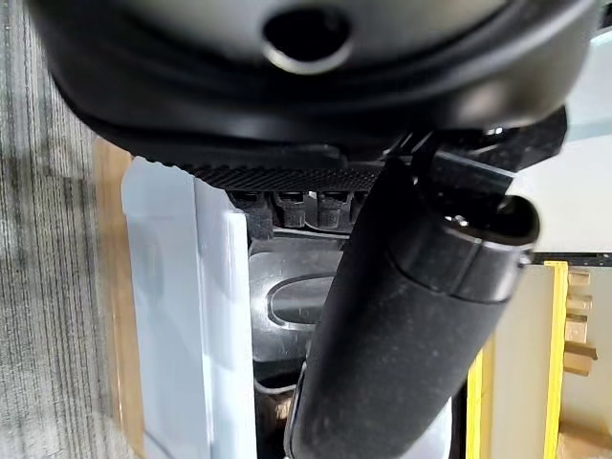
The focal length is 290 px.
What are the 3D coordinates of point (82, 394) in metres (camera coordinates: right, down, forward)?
(-0.374, 0.241, 0.456)

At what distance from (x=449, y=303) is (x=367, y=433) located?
0.061 meters

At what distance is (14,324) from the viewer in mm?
397

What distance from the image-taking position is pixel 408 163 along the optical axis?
0.074 m

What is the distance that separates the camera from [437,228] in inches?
2.75

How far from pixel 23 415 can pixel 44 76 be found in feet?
1.599

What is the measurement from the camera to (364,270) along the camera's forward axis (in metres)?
0.087

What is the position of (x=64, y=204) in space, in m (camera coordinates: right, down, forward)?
(-0.382, -0.057, 0.433)

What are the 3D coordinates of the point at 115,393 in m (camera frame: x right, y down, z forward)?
(-0.346, 0.257, 0.491)

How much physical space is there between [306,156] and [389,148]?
0.020 m

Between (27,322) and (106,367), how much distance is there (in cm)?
13.4

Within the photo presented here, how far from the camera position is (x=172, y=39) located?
4.6 centimetres

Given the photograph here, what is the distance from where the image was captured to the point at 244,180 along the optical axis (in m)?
0.094

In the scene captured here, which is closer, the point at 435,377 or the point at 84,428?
the point at 435,377

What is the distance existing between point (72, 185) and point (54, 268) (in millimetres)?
127

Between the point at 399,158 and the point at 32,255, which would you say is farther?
the point at 32,255

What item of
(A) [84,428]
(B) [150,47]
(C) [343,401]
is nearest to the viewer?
(B) [150,47]

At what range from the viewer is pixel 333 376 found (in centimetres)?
10.3

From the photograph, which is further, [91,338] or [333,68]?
[91,338]

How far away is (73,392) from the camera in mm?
448

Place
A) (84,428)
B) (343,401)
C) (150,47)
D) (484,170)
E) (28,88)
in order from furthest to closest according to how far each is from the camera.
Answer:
(84,428), (28,88), (343,401), (484,170), (150,47)

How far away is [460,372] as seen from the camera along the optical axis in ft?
0.290

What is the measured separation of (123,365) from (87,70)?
1.929 feet
